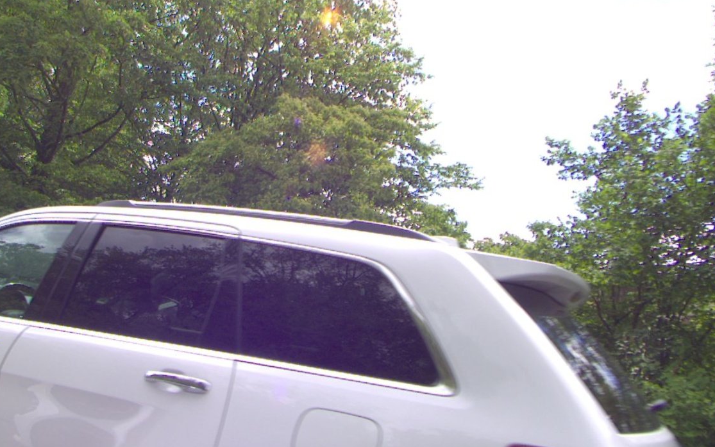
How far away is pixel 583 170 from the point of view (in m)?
9.09

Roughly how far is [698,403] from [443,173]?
276 inches

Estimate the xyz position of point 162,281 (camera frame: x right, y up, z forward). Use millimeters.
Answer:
(-1187, -336, 3710)

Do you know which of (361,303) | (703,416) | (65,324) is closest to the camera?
(361,303)

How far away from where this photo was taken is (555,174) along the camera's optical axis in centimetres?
977

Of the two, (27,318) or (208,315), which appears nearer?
(208,315)

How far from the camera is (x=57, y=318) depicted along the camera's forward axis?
2.16 m

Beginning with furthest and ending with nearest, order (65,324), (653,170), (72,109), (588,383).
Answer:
(72,109), (653,170), (65,324), (588,383)

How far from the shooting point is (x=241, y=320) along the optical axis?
187cm

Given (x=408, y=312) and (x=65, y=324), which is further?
(x=65, y=324)

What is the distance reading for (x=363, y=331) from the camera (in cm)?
192

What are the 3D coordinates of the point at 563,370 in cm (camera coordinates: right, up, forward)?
(51, -36, 166)

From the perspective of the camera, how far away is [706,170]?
28.1ft

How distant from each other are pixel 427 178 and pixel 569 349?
1386 cm

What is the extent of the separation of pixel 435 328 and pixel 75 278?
137 cm

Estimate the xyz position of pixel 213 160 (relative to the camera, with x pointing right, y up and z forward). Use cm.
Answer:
(-234, 98, 1012)

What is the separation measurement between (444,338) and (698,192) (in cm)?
707

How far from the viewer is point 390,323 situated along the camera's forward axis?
72.1 inches

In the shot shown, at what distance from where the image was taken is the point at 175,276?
381 cm

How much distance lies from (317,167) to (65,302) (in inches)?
281

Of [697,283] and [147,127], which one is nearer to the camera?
[697,283]

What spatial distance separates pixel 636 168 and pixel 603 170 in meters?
1.43

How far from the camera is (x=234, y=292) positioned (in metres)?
1.95
